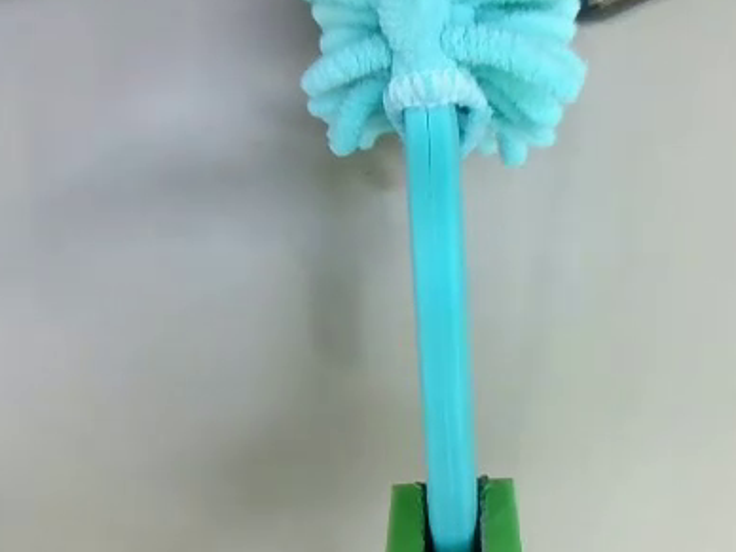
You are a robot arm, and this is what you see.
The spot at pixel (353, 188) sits 8.8 inches from the camera.
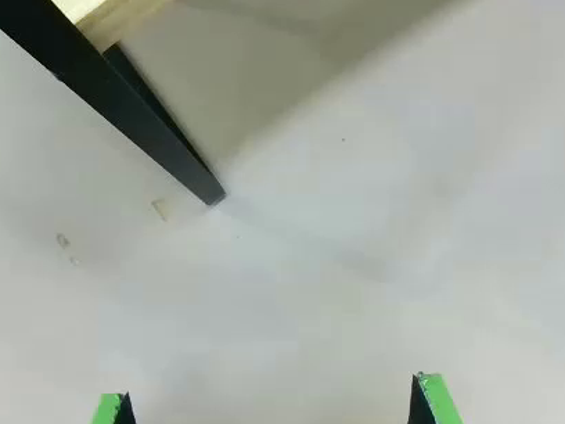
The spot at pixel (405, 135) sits 9.9 inches from the camera.
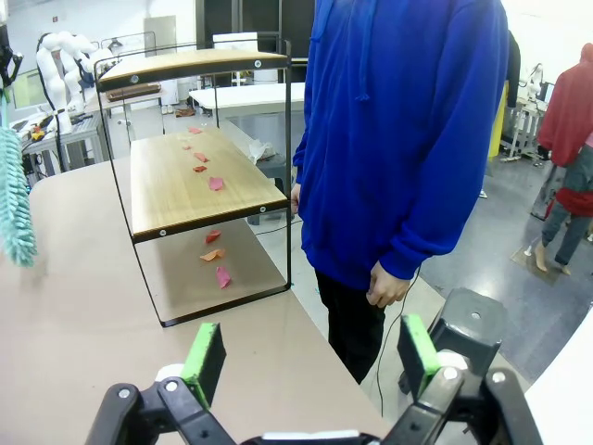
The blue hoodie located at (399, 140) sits 19.5 inches from the camera.
